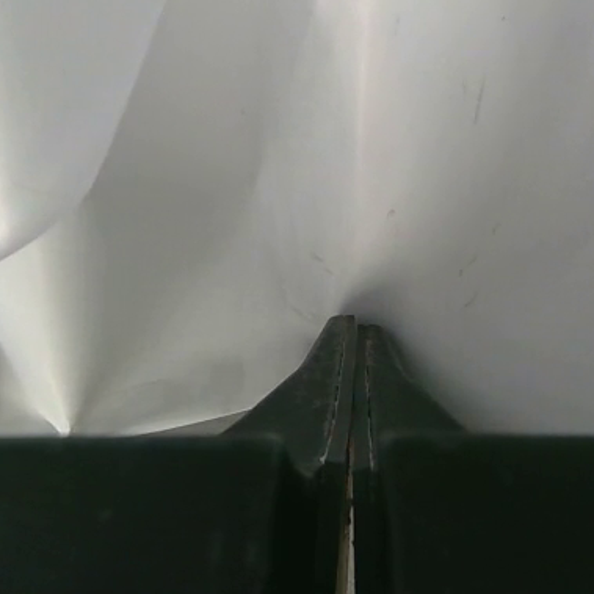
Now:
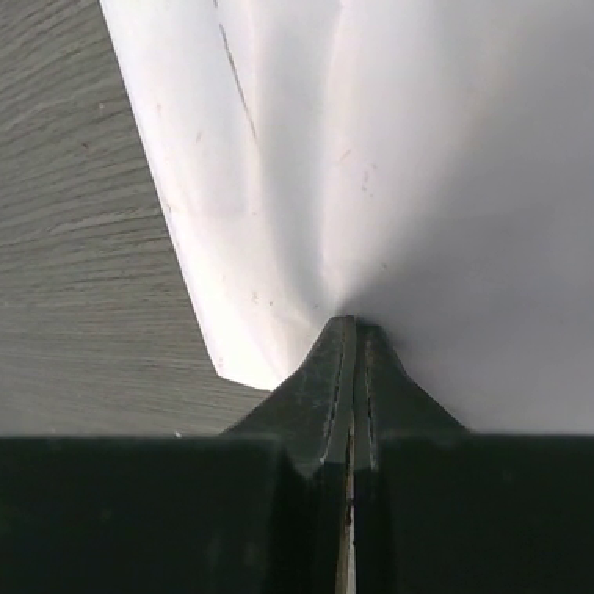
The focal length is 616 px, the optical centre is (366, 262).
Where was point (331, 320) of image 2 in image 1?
moved
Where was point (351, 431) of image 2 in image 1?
on the gripper
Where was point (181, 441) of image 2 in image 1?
on the gripper
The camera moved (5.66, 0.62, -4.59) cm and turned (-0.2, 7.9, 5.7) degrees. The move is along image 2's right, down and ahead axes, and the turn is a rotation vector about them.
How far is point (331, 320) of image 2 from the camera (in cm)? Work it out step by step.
In image 1: it moved, so can't triangulate
Depth by eye ≈ 14.4 cm
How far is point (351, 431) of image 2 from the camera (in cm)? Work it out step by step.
In image 1: it moves with the camera, so can't triangulate
Depth by eye ≈ 8.2 cm
